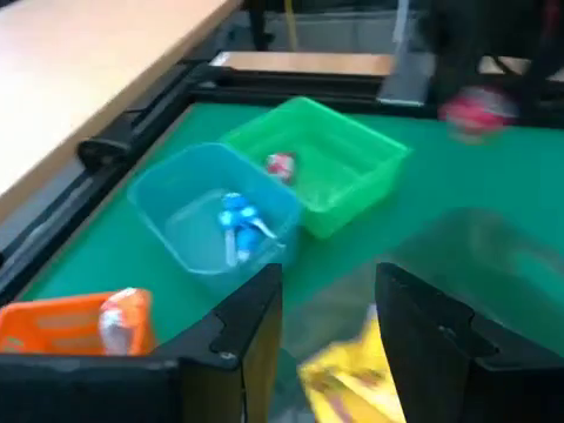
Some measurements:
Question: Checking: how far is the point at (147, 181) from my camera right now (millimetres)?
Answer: roughly 363 millimetres

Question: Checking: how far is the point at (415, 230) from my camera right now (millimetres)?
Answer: roughly 345 millimetres

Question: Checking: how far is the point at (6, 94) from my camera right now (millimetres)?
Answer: roughly 632 millimetres

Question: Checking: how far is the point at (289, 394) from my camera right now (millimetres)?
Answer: roughly 258 millimetres

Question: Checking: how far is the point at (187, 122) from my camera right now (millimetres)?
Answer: roughly 533 millimetres

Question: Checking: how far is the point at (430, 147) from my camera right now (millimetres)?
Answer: roughly 423 millimetres

